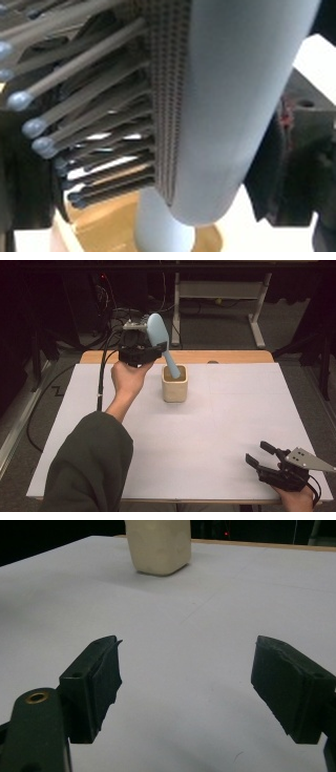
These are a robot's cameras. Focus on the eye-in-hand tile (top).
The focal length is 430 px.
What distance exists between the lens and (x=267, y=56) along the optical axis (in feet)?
0.205

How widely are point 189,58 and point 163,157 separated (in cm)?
2.9

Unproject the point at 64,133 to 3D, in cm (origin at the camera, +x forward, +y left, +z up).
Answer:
(8.1, 2.0, -0.2)

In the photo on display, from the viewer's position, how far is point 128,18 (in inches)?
2.84

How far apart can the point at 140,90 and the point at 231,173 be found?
25mm

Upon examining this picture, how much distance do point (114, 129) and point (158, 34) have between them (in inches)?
1.09

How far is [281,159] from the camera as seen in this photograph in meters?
0.091

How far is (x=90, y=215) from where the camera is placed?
27.5 centimetres

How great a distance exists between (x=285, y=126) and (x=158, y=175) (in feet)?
0.093

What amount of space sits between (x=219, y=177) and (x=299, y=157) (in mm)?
17

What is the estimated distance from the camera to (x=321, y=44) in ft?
1.860

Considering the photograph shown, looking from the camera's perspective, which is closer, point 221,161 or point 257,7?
point 257,7

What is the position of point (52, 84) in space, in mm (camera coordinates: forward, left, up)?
(74, 20, 7)

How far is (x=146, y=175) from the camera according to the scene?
97 mm

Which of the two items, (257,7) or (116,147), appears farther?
(116,147)

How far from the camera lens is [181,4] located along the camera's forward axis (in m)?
0.060

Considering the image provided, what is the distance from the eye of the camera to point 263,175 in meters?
0.098

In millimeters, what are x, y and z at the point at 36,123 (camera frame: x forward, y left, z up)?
(77, 24, 0)

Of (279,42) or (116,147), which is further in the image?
(116,147)

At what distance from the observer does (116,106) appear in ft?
0.267
